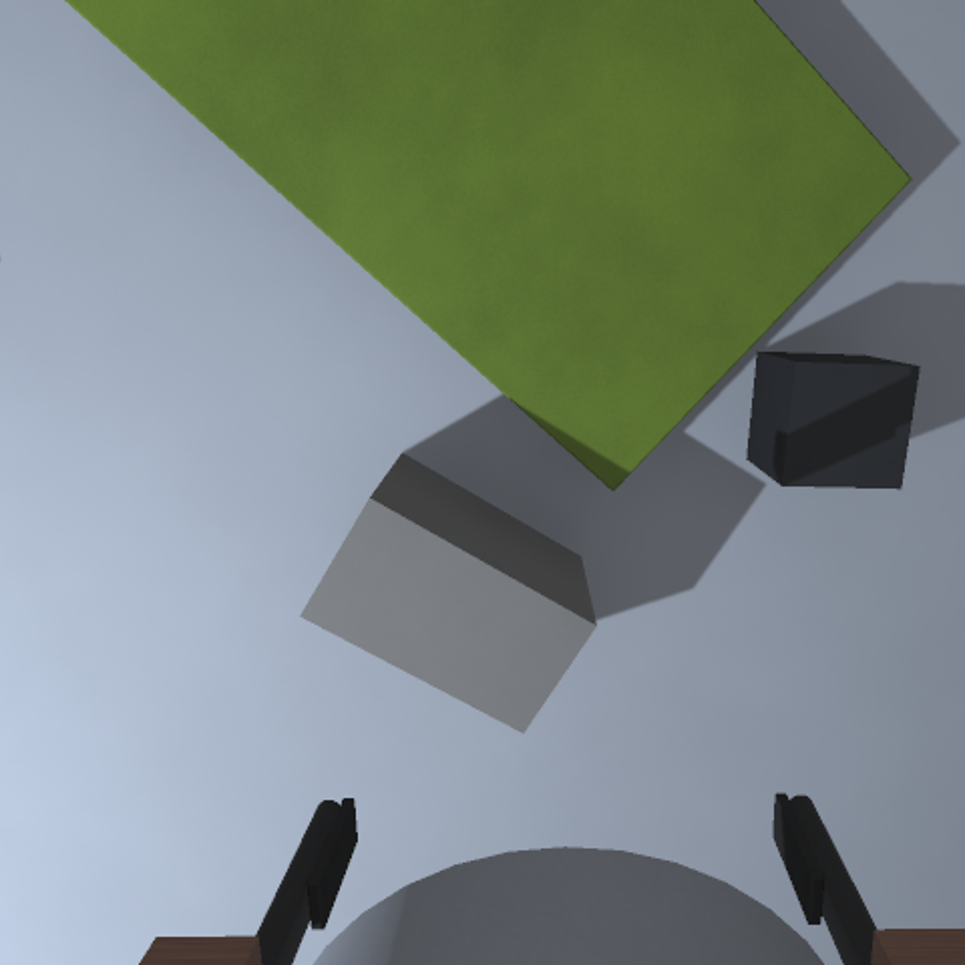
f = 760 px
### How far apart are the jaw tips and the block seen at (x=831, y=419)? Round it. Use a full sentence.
The distance from the fingertips to the block seen at (x=831, y=419) is 14cm.

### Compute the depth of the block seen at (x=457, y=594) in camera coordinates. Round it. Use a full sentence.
The block seen at (x=457, y=594) appears at a camera distance of 22cm.

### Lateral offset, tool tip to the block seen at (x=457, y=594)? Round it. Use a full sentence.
The sideways correction needed to align the end effector with the block seen at (x=457, y=594) is 3cm left.

